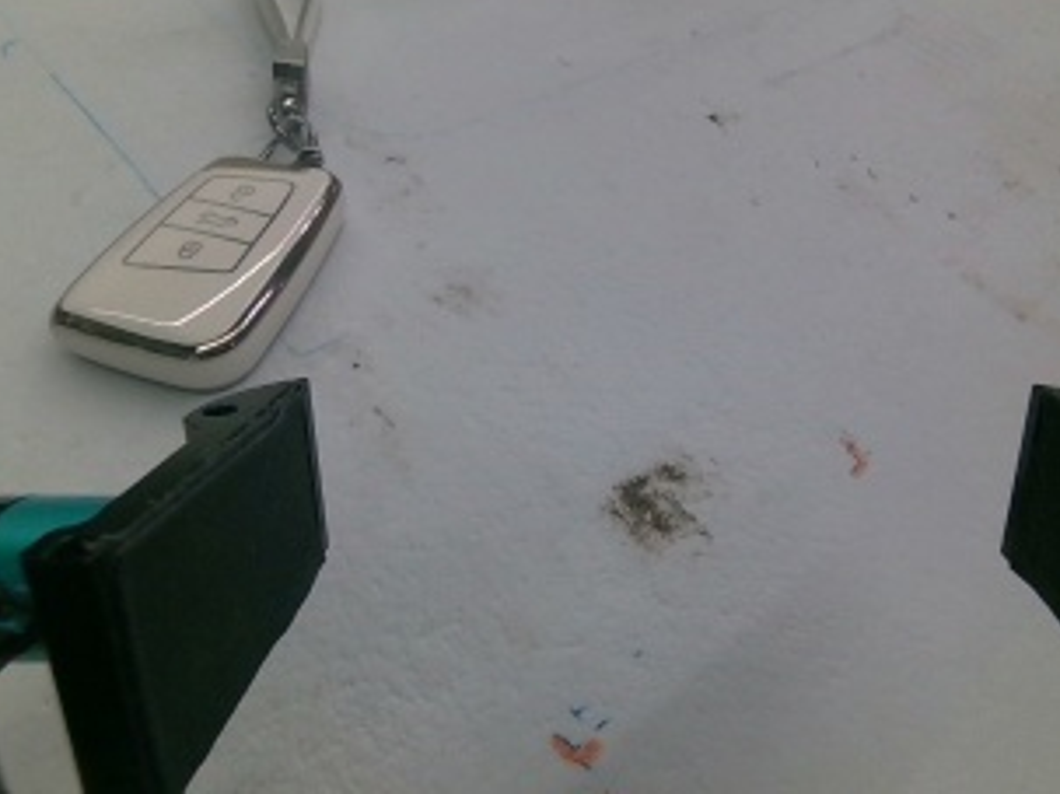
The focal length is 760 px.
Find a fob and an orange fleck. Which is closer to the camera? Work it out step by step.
Fob: pixel (176, 306), depth ≈ 15.8 cm
Orange fleck: pixel (578, 753), depth ≈ 13.6 cm
Depths: 13.6 < 15.8
Answer: orange fleck
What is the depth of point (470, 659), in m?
0.142
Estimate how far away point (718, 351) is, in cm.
20.2
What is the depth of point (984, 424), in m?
0.206
